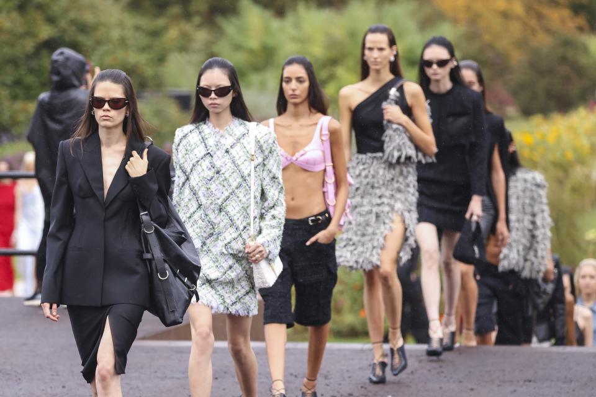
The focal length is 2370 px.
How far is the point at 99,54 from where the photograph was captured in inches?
2019

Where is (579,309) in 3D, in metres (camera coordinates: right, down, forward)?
(2.79, 1.10, 23.45)

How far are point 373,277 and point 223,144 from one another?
3.56 metres

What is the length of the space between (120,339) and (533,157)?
2427 cm

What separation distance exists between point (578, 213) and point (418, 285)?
688 centimetres

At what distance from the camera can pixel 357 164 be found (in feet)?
52.7

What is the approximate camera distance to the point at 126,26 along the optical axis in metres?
58.1

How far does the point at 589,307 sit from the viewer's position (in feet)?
77.7

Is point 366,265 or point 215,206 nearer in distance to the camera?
point 215,206

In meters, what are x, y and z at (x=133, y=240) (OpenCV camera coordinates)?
(-0.74, 0.19, 10.61)

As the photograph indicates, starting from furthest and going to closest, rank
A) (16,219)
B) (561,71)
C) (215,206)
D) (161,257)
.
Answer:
(561,71) → (16,219) → (215,206) → (161,257)

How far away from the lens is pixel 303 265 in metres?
14.1

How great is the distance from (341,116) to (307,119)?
67.2 inches

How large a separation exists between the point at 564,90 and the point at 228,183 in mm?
56183

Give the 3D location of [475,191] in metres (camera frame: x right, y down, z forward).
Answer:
(1.32, -0.05, 17.53)

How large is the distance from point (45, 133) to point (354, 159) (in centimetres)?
478

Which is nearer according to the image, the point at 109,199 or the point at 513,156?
the point at 109,199

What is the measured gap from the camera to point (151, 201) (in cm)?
1070

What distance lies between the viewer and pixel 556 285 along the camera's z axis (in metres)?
22.4

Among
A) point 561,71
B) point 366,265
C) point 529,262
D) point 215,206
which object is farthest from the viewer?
point 561,71

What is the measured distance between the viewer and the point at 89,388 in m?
15.4

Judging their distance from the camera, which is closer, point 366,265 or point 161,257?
point 161,257

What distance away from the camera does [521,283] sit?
21.9 metres
